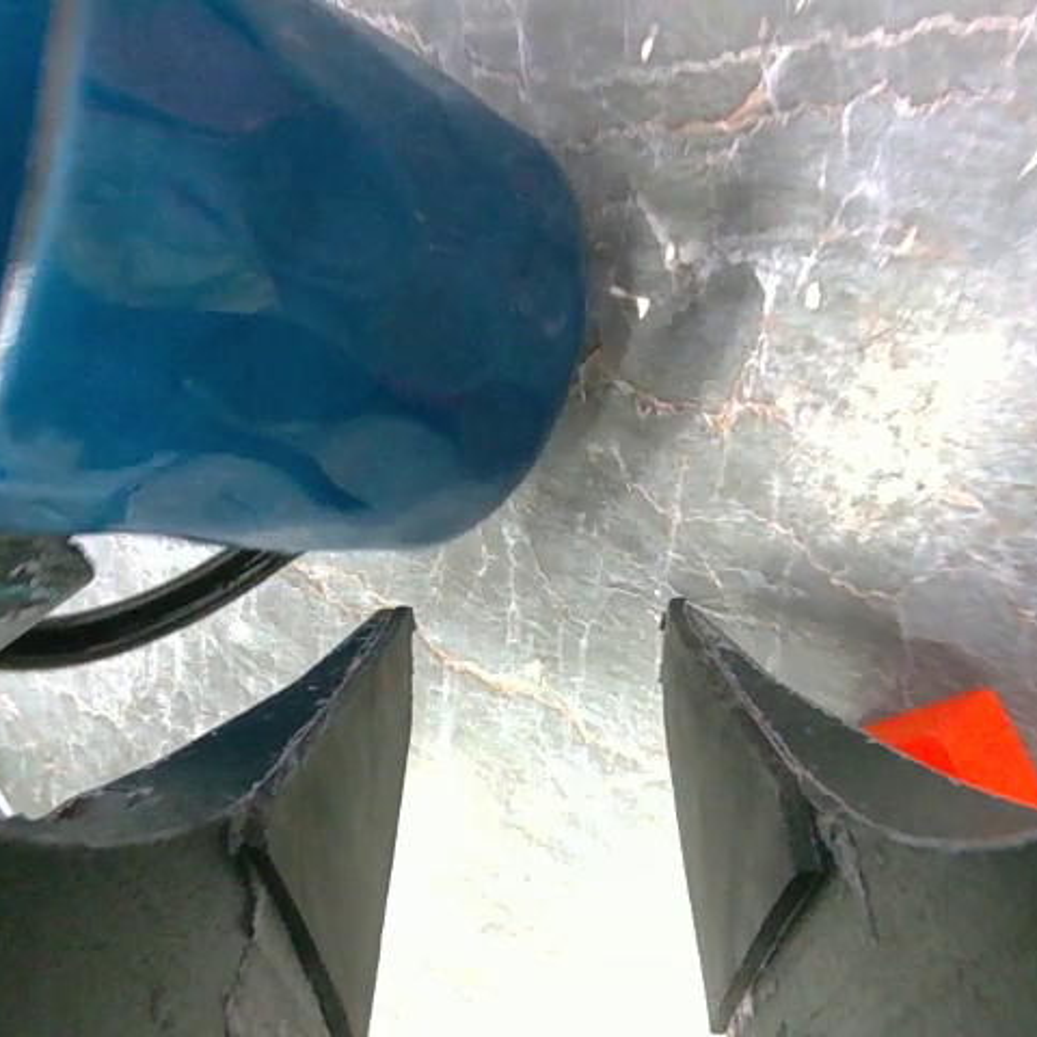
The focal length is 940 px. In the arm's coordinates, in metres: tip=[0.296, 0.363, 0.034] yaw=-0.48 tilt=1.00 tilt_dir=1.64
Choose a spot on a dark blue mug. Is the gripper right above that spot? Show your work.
Dark blue mug: pixel (236, 286)
Spot straight below the gripper: (633, 602)
Error right in the image: about -0.003 m
Error up in the image: about 0.048 m
Image right, in the arm's axes = (cos(yaw), sin(yaw)) = (cos(-0.48), sin(-0.48)) = (0.887, -0.462)
Image up, in the arm's axes = (-sin(yaw), cos(yaw)) = (0.462, 0.887)
Move = error right * image right + error up * image up = -0.003 * (0.887, -0.462) + 0.048 * (0.462, 0.887) = (0.020, 0.044) m
New position = tip + move = (0.296, 0.363) + (0.020, 0.044) = (0.316, 0.407) m
Distance to move = sqrt(0.020^2 + 0.044^2) = 0.048 m
Lined up (within 0.02 m)? 0.048 >= 0.02, so no
